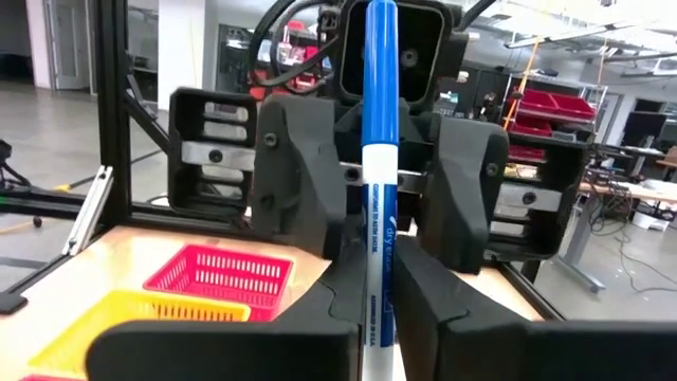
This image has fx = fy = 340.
Prompt: Give the depth of pixel column 475, row 104 relative to the camera. Answer in cm. Round it. Number only.
Response: 471

Prompt: How far from the camera would you say pixel column 197, row 258 is in cm? Round it. Number only.
Response: 47

Prompt: Compute the norm of the vector from pixel column 183, row 189 to pixel column 480, row 283. Answer in cm. Round it. Number only.
Response: 58

Prompt: Which one is more in the foreground, pixel column 480, row 283 or pixel column 139, row 283?
Response: pixel column 139, row 283

Prompt: What distance separates pixel column 296, row 128 from the camera in cm? Round it. Number only.
Response: 13

Prompt: What is the direct line distance between pixel column 296, row 128 and pixel column 197, row 258 in cm? Round it. Number only.
Response: 41

Prompt: Which is the closer of the two, pixel column 183, row 189 or pixel column 83, row 343?
Response: pixel column 183, row 189

